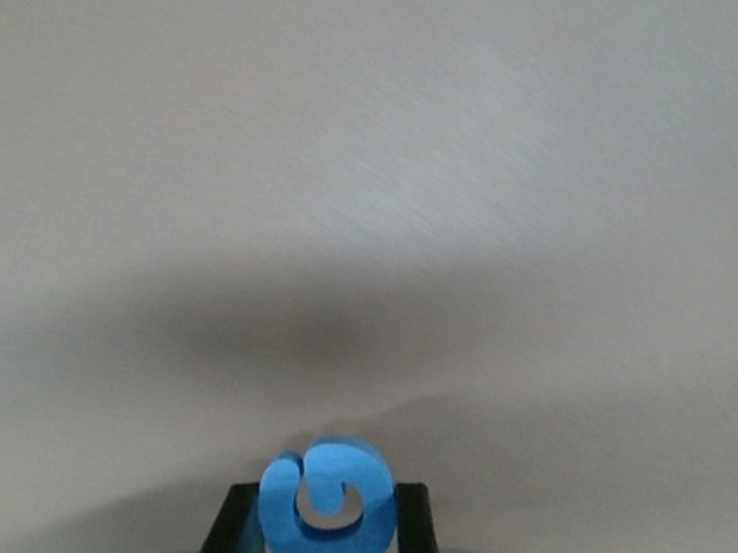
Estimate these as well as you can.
From where this photo was taken, how far away is the point at [235, 106]? I need it in m. Format: JSON Answer: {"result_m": 0.172}
What depth does the camera see the point at [322, 78] at? I need it in m. Format: JSON Answer: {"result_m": 0.171}
camera to the point at [726, 291] distance pls
I need it in m. Format: JSON Answer: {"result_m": 0.173}
Report the depth value at the point at [699, 35]. I need it in m. Format: JSON Answer: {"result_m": 0.170}
distance the point at [348, 256] and the point at [59, 315]
I need it in m. Format: JSON Answer: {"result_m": 0.077}
Could you tell me how far apart the point at [726, 291] and the point at [699, 35] really are? I need it in m. Format: JSON Answer: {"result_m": 0.066}
Need depth of the point at [14, 23] from the camera. I need it in m. Format: JSON Answer: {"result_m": 0.171}
Give me the direct distance from the point at [14, 23] to the point at [322, 78]. I need it in m. Format: JSON Answer: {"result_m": 0.081}
